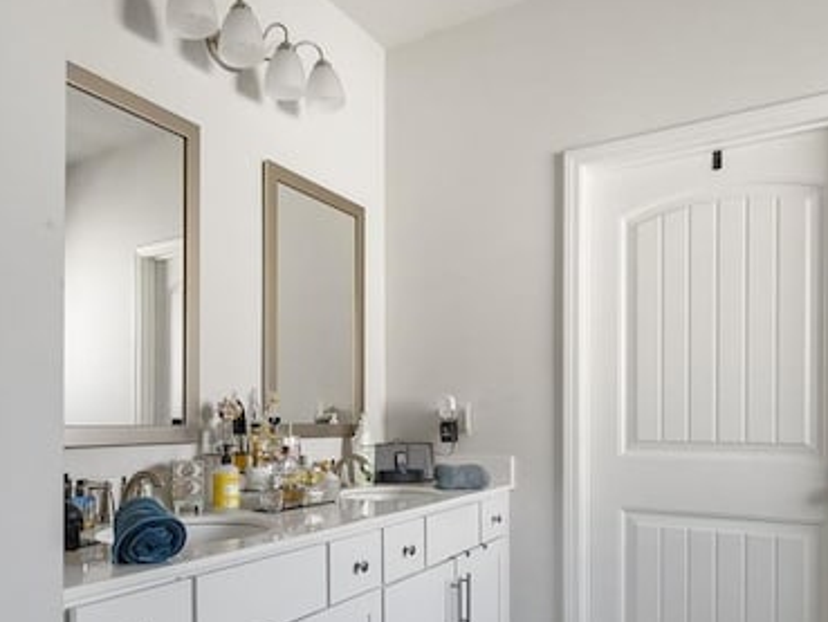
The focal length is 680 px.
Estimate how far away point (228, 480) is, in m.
1.793
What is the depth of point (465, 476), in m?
2.293
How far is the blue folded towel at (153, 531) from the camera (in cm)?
114.9
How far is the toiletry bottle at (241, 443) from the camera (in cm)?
197.4
